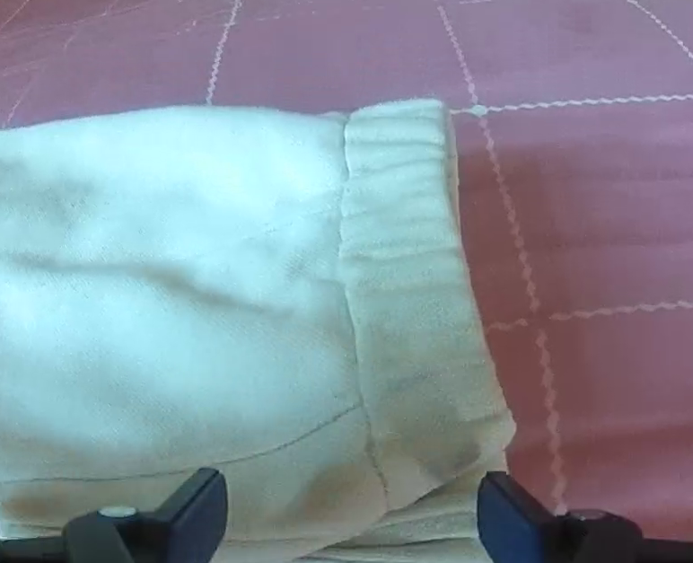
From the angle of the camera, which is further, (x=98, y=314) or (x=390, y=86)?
(x=390, y=86)

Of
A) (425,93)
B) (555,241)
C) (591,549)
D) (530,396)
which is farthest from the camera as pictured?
(425,93)

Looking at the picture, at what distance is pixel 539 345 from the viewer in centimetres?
23.5

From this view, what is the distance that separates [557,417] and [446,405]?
0.061 m

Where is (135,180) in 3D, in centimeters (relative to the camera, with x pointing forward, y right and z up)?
(27.2, -8.9, 4.4)

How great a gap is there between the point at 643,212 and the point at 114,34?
43.0 centimetres

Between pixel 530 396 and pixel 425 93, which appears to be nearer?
pixel 530 396

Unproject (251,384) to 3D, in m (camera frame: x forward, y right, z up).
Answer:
(0.194, -0.028, -0.030)

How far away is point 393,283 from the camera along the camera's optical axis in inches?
7.73

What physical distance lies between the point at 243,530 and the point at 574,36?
0.367m

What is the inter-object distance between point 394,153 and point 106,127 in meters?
0.145

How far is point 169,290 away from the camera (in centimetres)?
22.2

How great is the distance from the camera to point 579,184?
29.4 cm

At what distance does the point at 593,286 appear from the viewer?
251 millimetres

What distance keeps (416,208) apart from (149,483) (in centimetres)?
11.6

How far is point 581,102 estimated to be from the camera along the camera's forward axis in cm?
34.0

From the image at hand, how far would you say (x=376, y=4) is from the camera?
46.3 cm

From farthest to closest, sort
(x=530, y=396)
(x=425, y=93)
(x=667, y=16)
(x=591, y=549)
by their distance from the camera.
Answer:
(x=667, y=16)
(x=425, y=93)
(x=530, y=396)
(x=591, y=549)

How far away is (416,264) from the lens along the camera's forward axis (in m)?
0.198

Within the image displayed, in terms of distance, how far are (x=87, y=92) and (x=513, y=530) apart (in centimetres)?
41.1

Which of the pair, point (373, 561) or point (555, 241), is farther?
point (555, 241)

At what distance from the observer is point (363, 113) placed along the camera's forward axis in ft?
0.825

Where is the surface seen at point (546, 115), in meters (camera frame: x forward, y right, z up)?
(0.334, 0.104, 0.088)
